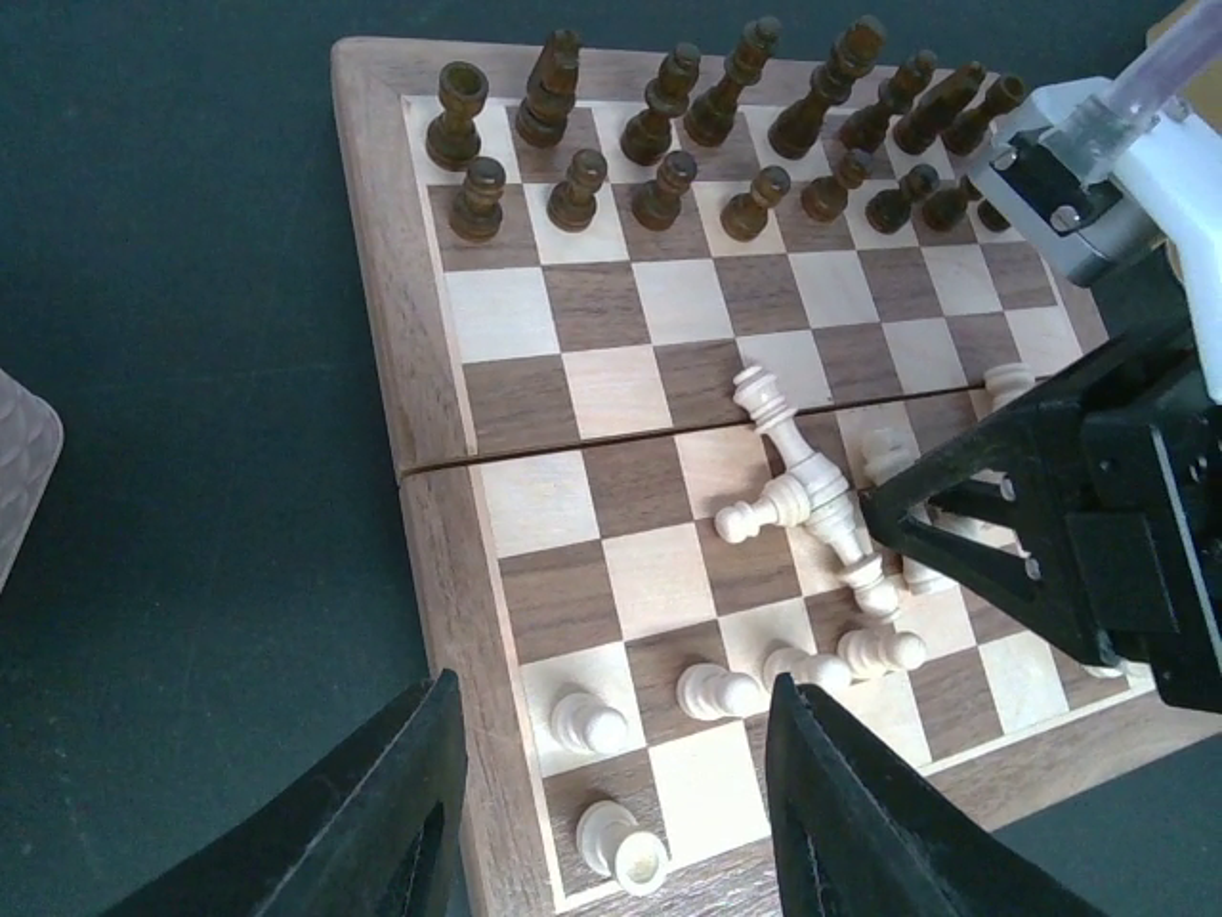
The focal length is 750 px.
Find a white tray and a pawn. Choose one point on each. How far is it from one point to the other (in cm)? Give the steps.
White tray: pixel (31, 430), depth ≈ 18.6 cm
Pawn: pixel (569, 205), depth ≈ 23.4 cm
Difference in the image plane ≈ 15.1 cm
Depth difference = 23.4 - 18.6 = 4.8 cm
Straight-line distance = √(difference in the image plane² + depth difference²) = √(15.1² + 4.8²) = 15.8 cm
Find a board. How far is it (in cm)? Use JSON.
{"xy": [541, 335], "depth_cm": 22.9}
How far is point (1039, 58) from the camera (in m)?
0.385
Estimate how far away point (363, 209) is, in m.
0.223
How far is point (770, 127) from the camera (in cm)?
27.8
